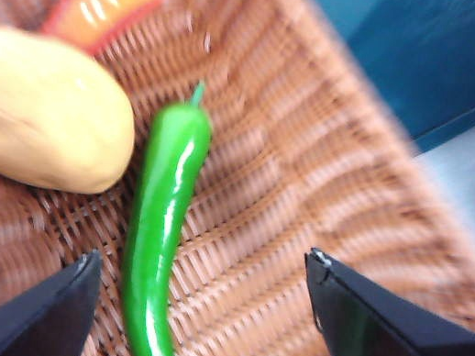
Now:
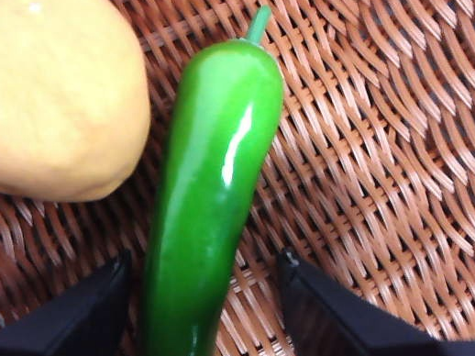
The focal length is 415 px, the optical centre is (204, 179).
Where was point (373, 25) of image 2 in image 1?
[264, 97]
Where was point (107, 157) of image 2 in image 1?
[111, 164]
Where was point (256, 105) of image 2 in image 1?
[195, 138]
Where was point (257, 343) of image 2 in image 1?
[195, 287]
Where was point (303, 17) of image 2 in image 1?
[224, 91]
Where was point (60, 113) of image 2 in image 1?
[90, 137]
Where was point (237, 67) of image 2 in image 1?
[185, 118]
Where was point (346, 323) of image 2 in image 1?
on the gripper
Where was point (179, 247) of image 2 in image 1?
[150, 218]
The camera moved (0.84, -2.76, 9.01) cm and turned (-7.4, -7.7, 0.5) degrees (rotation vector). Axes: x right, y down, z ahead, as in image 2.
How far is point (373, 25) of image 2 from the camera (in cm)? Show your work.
Same point in image 1: (264, 97)
Lens distortion: small
Without the rotation = (264, 97) rotated by (7.4, 7.7, -0.5) degrees = (325, 35)
Disparity in x = 325 - 373 = -48 px
Pixels from centre = 325 - 204 = 121 px
Depth = (focal length * move right - pixels from centre * move ahead) / disparity = (415 * 0.84 - 121 * 9.01) / (-48) = (348.6 - 1090.21) / (-48) = -741.61 / (-48) = 15.5 cm
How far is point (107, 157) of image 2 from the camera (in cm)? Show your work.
Same point in image 1: (111, 164)
Lens distortion: small
Without the rotation = (111, 164) rotated by (7.4, 7.7, -0.5) degrees = (167, 111)
Disparity in x = 167 - 107 = 60 px
Pixels from centre = 167 - 204 = -37 px
Depth = (focal length * move right - pixels from centre * move ahead) / disparity = (415 * 0.84 - (-37) * 9.01) / 60 = (348.6 - (-333.37)) / 60 = 681.97 / 60 = 11.4 cm
